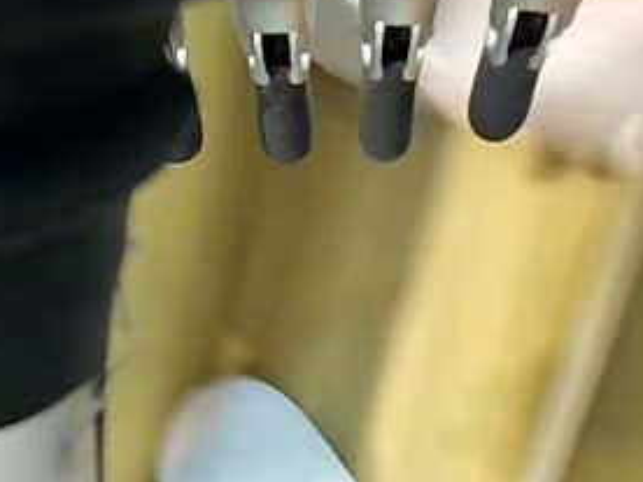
The spot at <599, 147> is how far from the camera?
a) 133.7 cm b) 24.7 cm c) 76.1 cm d) 43.3 cm
b
What's the depth of the spot at <150, 154> in this frame?
a) 11.0 cm b) 5.8 cm c) 1.6 cm d) 3.1 cm
b
camera to the spot at <154, 313> longer than camera to the spot at <43, 66>?
a) No b) Yes
b
What's the distance to the spot at <175, 406> from the camera position?
a) 12.6 cm b) 38.6 cm c) 67.7 cm d) 22.1 cm
b
The spot at <171, 73> is how far from the camera?
a) 18.8 cm b) 6.1 cm c) 10.7 cm
b
Depth of the spot at <266, 5> from the viewer?
a) 14.0 cm b) 23.7 cm
a
